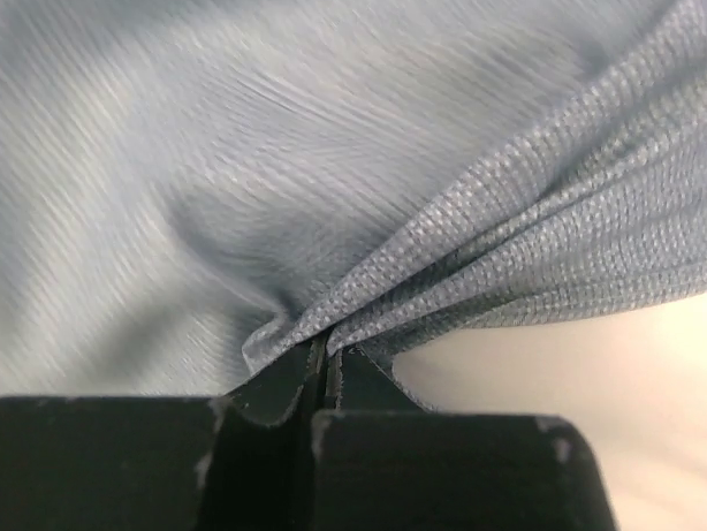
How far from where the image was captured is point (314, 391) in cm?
8.4

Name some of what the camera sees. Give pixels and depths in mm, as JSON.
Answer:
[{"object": "pillowcase", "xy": [329, 162], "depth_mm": 124}, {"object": "cream pillow", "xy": [583, 393], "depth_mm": 142}]

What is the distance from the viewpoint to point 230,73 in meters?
0.127

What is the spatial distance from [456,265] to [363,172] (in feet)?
0.121

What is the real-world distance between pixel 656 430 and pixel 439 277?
0.291ft

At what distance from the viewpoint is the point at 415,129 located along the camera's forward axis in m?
0.126

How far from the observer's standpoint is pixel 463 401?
14.7 cm

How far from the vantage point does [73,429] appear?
0.107 ft

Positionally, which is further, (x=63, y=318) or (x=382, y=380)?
(x=63, y=318)

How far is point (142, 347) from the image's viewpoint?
135 mm

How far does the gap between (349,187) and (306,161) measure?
0.56 inches

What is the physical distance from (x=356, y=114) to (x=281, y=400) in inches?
3.27

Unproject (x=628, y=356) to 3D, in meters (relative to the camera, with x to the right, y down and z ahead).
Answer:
(0.085, 0.028, 0.139)

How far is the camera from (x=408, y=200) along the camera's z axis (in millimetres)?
122

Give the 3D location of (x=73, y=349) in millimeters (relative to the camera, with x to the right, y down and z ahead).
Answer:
(-83, 25, 131)

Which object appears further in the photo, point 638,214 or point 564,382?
point 564,382

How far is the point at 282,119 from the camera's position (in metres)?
0.127

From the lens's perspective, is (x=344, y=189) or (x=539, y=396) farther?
(x=539, y=396)
